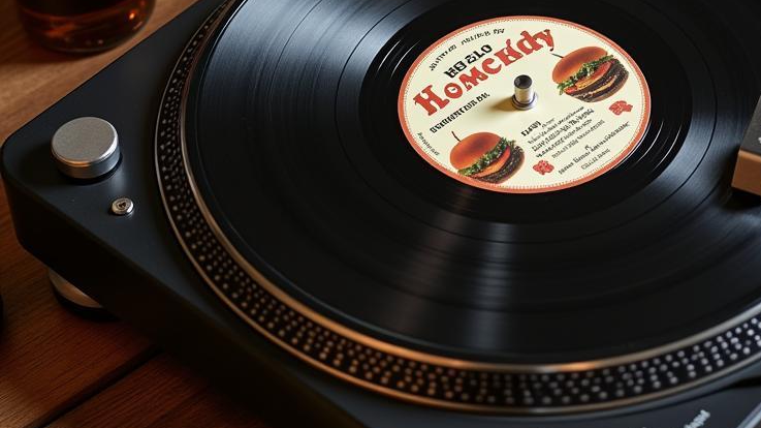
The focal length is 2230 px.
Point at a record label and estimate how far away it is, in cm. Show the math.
Position in the image: (509, 132)
Opposite edges: (399, 105), (648, 103)
Size in the image = √((648 - 399)² + (105 - 103)²) = 249 px
True size ≈ 10.8 cm
Depth = focal length · true size / size in the image = 2230 · 10.8 / 249 = 96.7 cm
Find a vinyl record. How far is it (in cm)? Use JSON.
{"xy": [557, 170], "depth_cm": 94.1}
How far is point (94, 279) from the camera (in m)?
0.935
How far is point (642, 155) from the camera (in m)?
0.941
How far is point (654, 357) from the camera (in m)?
0.864
